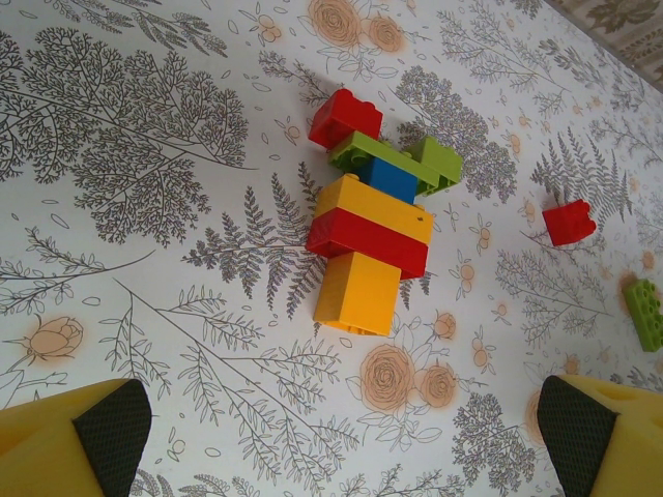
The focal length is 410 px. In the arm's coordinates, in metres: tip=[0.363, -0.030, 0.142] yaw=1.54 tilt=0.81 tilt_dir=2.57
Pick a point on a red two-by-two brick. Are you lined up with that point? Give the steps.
Red two-by-two brick: at (339, 232)
Going straight down, the gripper lands at: (221, 367)
Gap right in the image ≈ 0.051 m
Gap up in the image ≈ 0.068 m
Image right, in the arm's axes = (cos(yaw), sin(yaw)) = (cos(1.54), sin(1.54)) = (0.031, 1.000)
Image up, in the arm's axes = (-sin(yaw), cos(yaw)) = (-1.000, 0.031)
Move = gap right × image right + gap up × image up = 0.051 × (0.031, 1.000) + 0.068 × (-1.000, 0.031) = (-0.066, 0.053) m
Goal = tip + move = (0.363, -0.030) + (-0.066, 0.053) = (0.297, 0.023) m
Distance to move = √((-0.066)² + 0.053²) = 0.085 m
Lined up (within 0.02 m)? 0.085 ≥ 0.02, so no
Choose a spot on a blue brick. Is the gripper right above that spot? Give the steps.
Blue brick: at (376, 173)
Going straight down, the gripper lands at: (221, 367)
Gap right in the image ≈ 0.075 m
Gap up in the image ≈ 0.105 m
Image right, in the arm's axes = (cos(yaw), sin(yaw)) = (cos(1.54), sin(1.54)) = (0.031, 1.000)
Image up, in the arm's axes = (-sin(yaw), cos(yaw)) = (-1.000, 0.031)
Move = gap right × image right + gap up × image up = 0.075 × (0.031, 1.000) + 0.105 × (-1.000, 0.031) = (-0.103, 0.078) m
Goal = tip + move = (0.363, -0.030) + (-0.103, 0.078) = (0.260, 0.048) m
Distance to move = √((-0.103)² + 0.078²) = 0.129 m
Lined up (within 0.02 m)? 0.129 ≥ 0.02, so no
